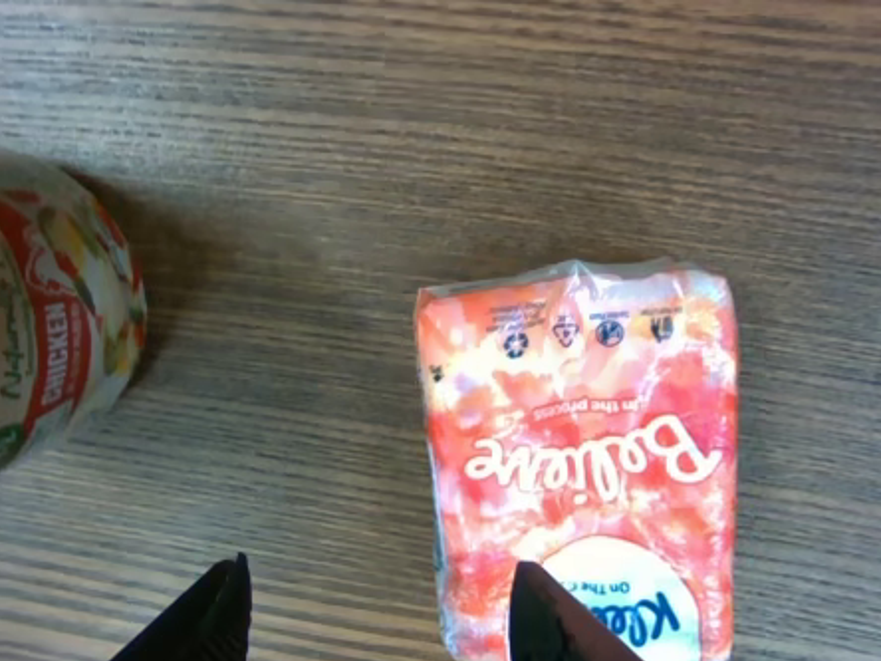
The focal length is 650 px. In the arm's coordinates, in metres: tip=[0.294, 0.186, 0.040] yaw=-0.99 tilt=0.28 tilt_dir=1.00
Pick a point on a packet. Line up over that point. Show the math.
Packet: pixel (580, 350)
Spot straight below the gripper: (406, 470)
Error right in the picture ≈ 0.032 m
Error up in the picture ≈ 0.033 m
Picture right, in the arm's axes = (cos(yaw), sin(yaw)) = (cos(-0.99), sin(-0.99)) = (0.549, -0.836)
Picture up, in the arm's axes = (-sin(yaw), cos(yaw)) = (0.836, 0.549)
Move = error right * picture right + error up * picture up = 0.032 * (0.549, -0.836) + 0.033 * (0.836, 0.549) = (0.045, -0.009) m
Goal = tip + move = (0.294, 0.186) + (0.045, -0.009) = (0.339, 0.177) m
Distance to move = sqrt(0.045^2 + (-0.009)^2) = 0.046 m
Lined up before the move (within 0.02 m)? 0.046 >= 0.02, so no
